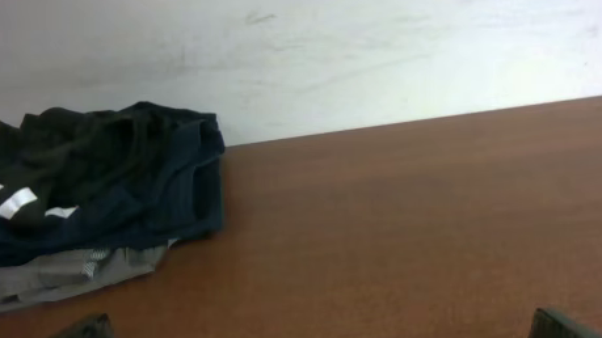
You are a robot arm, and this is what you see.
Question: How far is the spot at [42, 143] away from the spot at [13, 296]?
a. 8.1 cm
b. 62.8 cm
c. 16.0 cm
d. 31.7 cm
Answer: c.

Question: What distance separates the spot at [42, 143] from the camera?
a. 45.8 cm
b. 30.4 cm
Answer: a.

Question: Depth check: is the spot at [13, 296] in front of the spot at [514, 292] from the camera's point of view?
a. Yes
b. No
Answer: b.

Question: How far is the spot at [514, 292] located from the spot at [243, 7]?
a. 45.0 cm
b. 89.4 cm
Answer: a.

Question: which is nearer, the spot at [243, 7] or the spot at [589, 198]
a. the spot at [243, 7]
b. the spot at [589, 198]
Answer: b.

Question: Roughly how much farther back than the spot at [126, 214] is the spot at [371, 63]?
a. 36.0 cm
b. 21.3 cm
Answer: b.

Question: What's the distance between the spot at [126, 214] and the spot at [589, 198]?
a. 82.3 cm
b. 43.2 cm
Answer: b.

